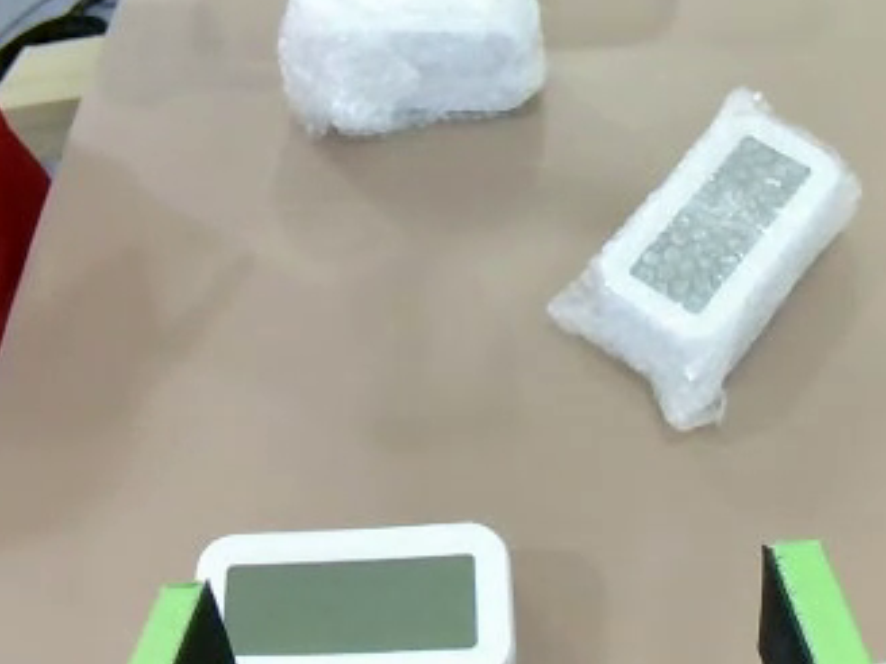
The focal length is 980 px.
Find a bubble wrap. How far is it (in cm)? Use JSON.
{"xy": [409, 41], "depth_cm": 53.1}
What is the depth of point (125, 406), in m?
0.507
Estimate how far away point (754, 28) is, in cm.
61.4
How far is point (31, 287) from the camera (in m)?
0.553
